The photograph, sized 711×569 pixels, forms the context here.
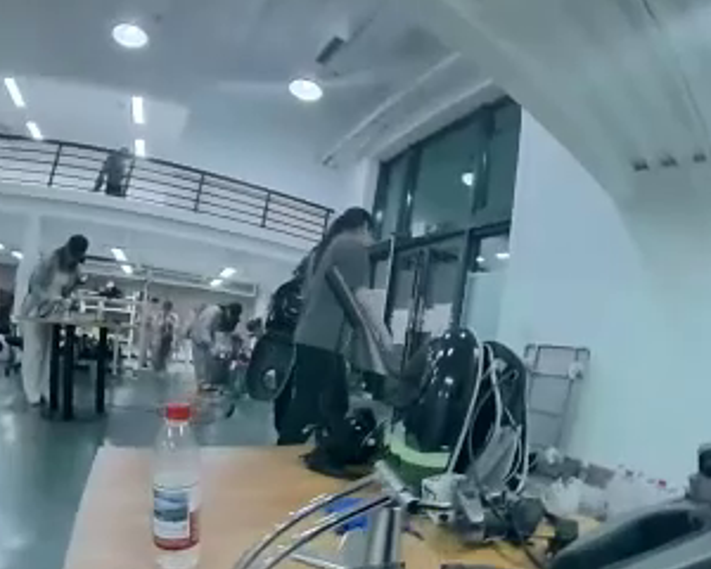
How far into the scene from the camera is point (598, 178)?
237.9 cm

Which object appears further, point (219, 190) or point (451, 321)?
point (219, 190)

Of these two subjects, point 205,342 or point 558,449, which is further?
point 205,342

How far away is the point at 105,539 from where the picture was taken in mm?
408

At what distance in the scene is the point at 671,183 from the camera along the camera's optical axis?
225.6cm

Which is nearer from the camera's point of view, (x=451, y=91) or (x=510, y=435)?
(x=510, y=435)

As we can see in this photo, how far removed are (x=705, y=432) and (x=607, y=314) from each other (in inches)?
46.74

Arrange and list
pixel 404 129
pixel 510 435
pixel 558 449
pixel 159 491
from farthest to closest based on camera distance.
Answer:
pixel 404 129, pixel 558 449, pixel 510 435, pixel 159 491

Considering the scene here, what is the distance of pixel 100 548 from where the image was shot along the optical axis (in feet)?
1.25

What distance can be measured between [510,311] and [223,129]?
16.819ft

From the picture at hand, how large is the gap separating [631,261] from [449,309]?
2333 millimetres

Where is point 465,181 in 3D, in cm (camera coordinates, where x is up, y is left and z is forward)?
(140.3, -139.7, 469.1)

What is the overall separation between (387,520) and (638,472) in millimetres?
2853

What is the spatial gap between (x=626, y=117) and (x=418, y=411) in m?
2.54

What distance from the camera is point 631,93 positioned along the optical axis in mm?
1817

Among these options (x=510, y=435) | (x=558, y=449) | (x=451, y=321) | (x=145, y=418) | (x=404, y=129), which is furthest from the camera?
(x=404, y=129)

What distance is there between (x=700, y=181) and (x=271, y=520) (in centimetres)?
339.0

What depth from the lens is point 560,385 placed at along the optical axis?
258.3cm

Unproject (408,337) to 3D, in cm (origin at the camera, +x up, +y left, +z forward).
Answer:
(-72.8, -73.6, 494.6)

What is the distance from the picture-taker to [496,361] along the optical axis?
817 millimetres

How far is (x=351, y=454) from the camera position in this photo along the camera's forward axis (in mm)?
892

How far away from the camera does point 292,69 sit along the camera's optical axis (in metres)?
4.91

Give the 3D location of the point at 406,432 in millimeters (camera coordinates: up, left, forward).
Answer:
(-336, -112, 763)
